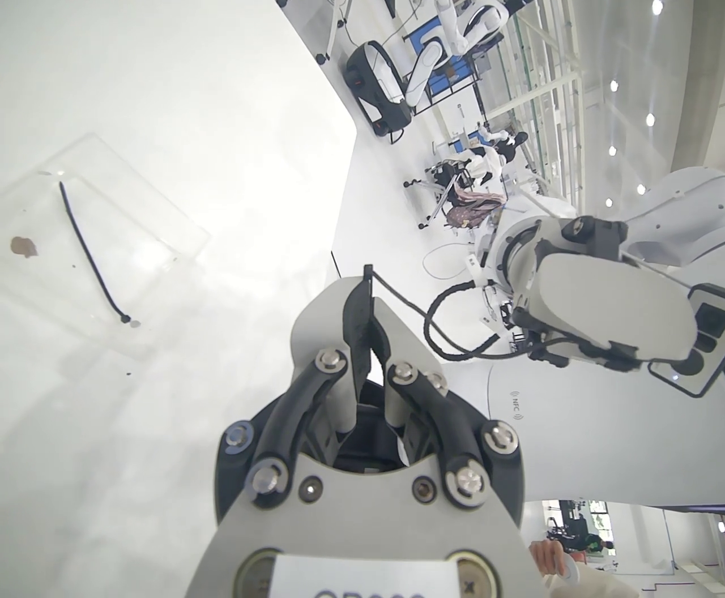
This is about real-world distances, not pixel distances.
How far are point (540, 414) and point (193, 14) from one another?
65.1cm

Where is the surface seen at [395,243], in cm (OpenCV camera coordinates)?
(24.8, -51.5, 250.2)

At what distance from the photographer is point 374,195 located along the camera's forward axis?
235.1 cm

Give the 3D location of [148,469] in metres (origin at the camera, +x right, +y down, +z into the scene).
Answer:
(-0.150, 0.116, 0.172)

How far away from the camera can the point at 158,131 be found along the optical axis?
0.749 feet

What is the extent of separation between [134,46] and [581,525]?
5.904 meters

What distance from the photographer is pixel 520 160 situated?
16.060 feet

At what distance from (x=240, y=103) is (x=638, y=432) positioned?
0.598 m

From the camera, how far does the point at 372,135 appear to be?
8.379 feet

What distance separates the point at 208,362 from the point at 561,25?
662.6 centimetres

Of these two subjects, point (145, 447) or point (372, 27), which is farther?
point (372, 27)

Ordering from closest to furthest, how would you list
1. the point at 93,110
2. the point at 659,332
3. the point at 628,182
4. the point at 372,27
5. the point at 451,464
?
the point at 451,464 → the point at 659,332 → the point at 93,110 → the point at 372,27 → the point at 628,182

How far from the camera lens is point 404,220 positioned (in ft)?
9.202

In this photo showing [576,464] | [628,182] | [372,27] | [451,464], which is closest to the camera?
[451,464]

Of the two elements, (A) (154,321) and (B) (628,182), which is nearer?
(A) (154,321)

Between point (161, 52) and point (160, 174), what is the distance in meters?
0.138

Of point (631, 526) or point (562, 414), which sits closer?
point (562, 414)

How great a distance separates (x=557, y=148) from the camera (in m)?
4.970

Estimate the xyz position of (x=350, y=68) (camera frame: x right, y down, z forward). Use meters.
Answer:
(-0.159, -1.960, 2.223)

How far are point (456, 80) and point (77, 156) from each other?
5207mm

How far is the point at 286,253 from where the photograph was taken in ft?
1.096

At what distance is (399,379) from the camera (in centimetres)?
8.4

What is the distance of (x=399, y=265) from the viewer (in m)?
2.462
